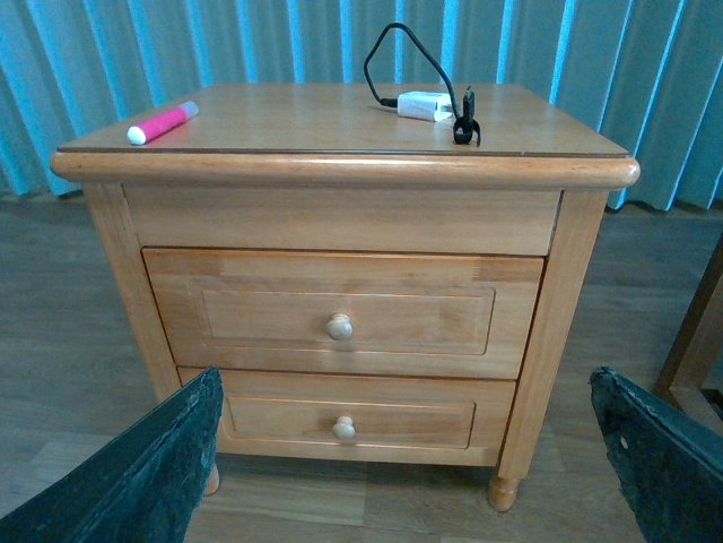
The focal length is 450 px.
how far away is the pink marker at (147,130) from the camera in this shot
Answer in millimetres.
around 390 millimetres
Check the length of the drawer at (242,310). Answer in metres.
around 0.365 metres
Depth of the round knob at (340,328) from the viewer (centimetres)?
around 42.7 centimetres
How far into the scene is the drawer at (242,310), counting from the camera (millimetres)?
around 446 millimetres
